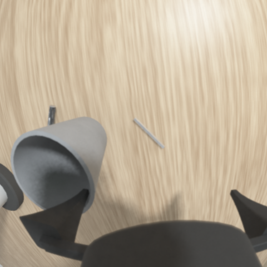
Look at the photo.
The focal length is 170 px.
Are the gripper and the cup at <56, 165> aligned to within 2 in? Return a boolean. false
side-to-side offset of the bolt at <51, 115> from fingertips left: 11.5 cm
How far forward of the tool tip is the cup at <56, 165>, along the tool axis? ~3.6 cm
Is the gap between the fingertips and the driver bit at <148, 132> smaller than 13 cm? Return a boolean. true
